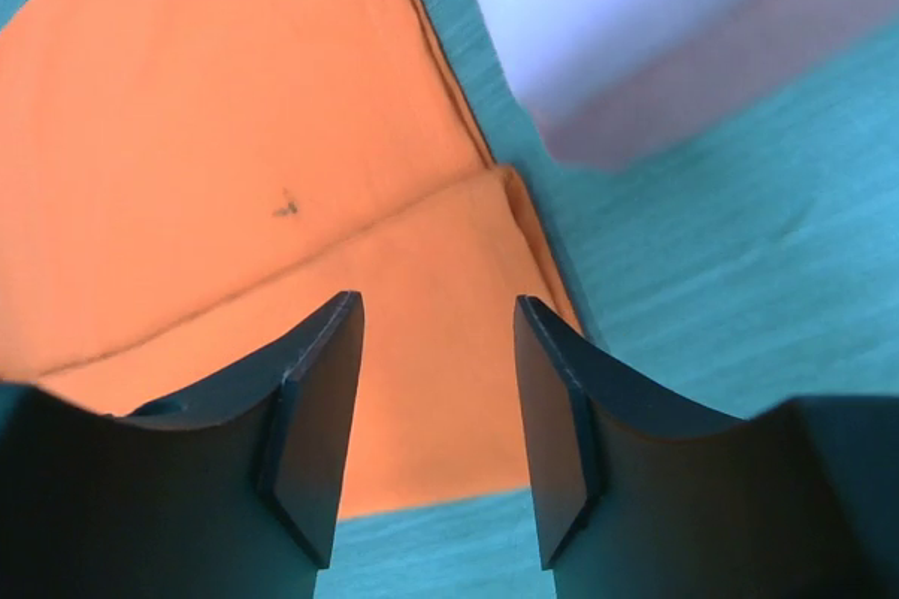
Give the along-axis distance from the fingertip plane to the orange cloth at (223, 135). No need to be exact.

Approximately 14 cm

Is the target, the orange cloth at (223, 135), left or right of where the fingers are?

Left

